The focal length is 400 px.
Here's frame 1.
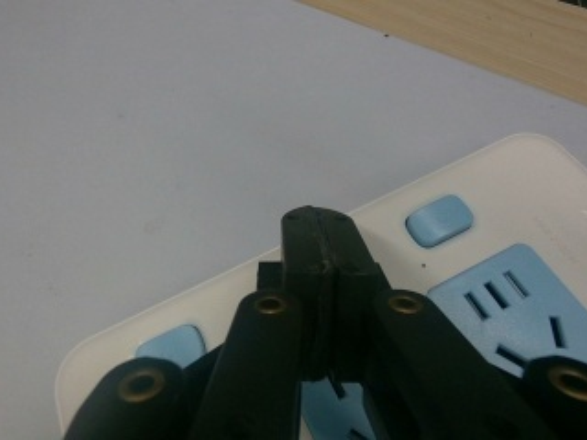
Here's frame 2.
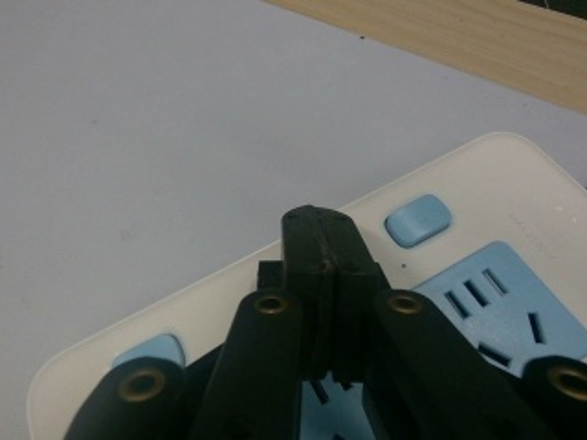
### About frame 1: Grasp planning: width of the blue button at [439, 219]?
about 11 millimetres

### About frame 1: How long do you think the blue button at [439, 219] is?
about 18 millimetres

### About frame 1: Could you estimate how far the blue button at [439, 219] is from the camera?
about 114 millimetres

